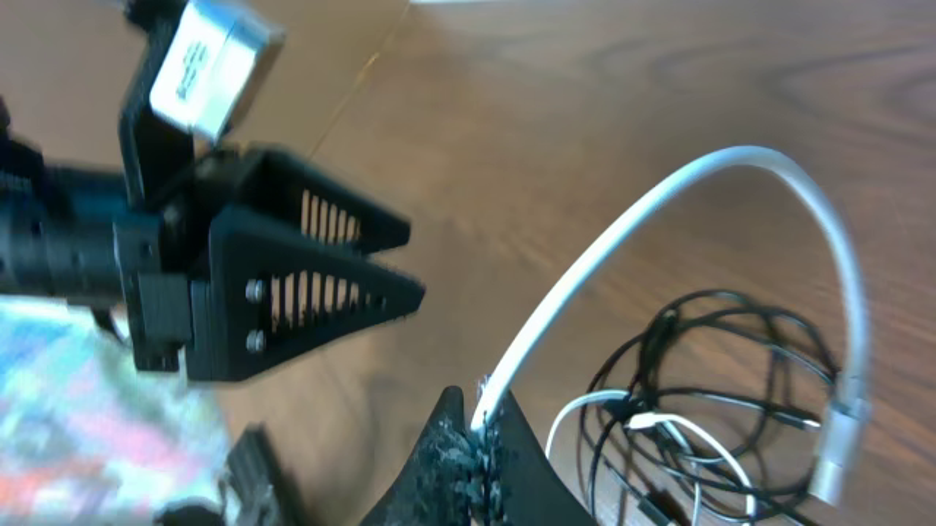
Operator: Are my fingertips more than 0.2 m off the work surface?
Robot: yes
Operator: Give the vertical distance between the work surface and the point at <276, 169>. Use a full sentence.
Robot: Relative to the work surface, the height of the point at <276, 169> is 0.300 m.
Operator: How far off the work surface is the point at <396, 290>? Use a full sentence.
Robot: Measured up from the work surface, the point at <396, 290> is at 0.266 m.
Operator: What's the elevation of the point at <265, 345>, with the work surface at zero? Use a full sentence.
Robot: The point at <265, 345> is 0.296 m above the work surface.
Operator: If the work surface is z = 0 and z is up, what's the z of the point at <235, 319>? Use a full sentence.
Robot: The point at <235, 319> is 0.312 m above the work surface.
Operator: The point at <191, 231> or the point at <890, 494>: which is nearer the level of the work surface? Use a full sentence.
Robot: The one that's lower is the point at <890, 494>.
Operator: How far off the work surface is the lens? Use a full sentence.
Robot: The lens's height over the work surface is 0.387 m.
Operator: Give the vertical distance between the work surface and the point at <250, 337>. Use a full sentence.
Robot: Measured up from the work surface, the point at <250, 337> is at 0.302 m.
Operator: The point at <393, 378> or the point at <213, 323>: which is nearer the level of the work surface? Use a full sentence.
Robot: The one that's lower is the point at <393, 378>.
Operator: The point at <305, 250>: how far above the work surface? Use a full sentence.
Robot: The point at <305, 250> is 0.306 m above the work surface.
